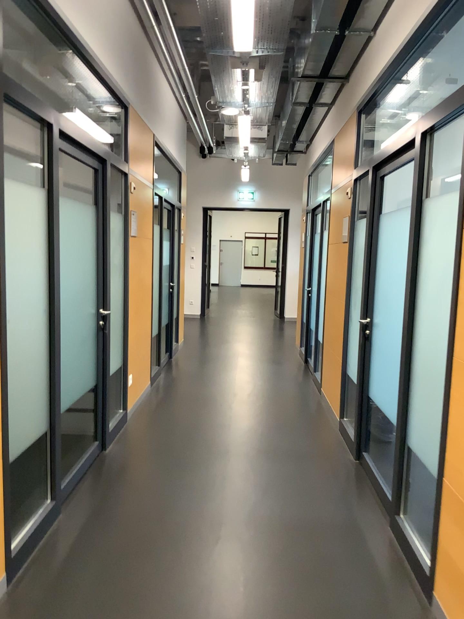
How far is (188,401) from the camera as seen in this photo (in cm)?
495

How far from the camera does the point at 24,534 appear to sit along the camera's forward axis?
238 centimetres

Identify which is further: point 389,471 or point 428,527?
point 389,471

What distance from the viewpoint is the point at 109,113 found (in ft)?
12.1

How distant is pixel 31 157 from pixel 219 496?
6.97 ft

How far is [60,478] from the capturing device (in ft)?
9.37

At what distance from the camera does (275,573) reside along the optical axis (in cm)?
236

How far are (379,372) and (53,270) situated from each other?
6.58ft

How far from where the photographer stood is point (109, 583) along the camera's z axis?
226 cm

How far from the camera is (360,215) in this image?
12.5 ft

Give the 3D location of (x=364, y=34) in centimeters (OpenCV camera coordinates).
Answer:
(89, -185, 349)

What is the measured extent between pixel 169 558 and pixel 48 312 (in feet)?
4.29

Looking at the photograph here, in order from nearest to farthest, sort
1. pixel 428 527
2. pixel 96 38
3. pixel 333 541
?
pixel 428 527 → pixel 333 541 → pixel 96 38

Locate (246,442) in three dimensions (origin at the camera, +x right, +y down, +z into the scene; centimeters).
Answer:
(10, 104, 396)

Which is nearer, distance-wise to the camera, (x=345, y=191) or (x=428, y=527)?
(x=428, y=527)

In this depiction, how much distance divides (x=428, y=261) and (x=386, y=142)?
1002 millimetres

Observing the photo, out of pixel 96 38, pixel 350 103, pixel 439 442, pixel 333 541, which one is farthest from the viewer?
pixel 350 103

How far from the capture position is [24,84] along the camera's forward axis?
2.24m

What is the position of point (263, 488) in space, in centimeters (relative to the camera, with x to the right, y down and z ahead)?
(19, 112, 320)

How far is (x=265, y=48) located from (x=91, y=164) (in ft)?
7.12

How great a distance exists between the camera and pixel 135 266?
444 cm

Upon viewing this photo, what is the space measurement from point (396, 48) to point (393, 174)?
68 cm

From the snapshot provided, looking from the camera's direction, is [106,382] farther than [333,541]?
Yes
